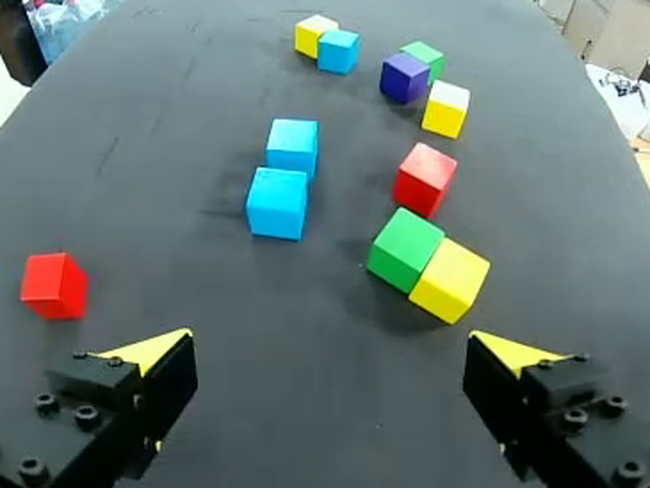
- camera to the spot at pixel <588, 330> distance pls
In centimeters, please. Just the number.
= 19.9
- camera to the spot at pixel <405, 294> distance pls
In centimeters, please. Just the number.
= 21.3
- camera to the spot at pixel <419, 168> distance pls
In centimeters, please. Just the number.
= 22.4
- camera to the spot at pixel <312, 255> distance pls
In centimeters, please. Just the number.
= 22.4
